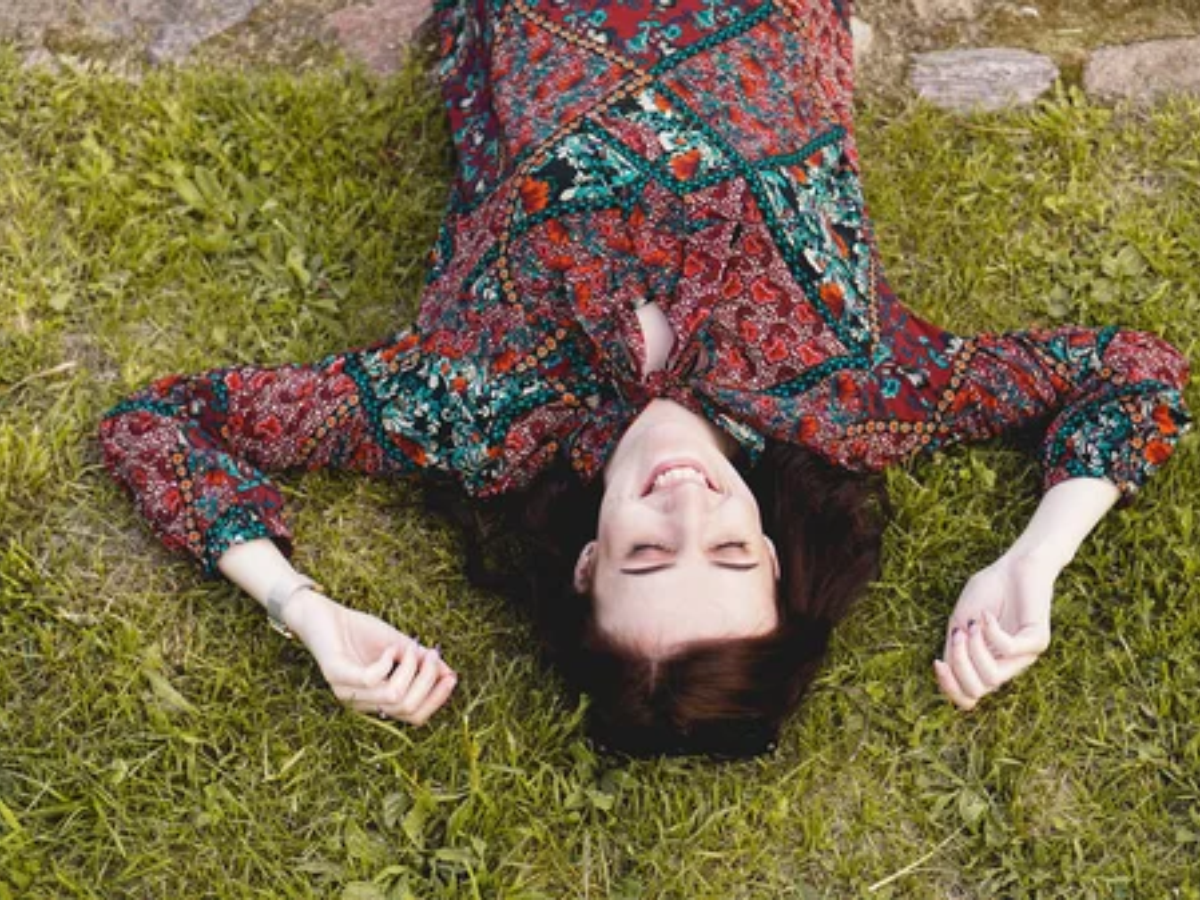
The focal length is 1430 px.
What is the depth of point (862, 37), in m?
4.81
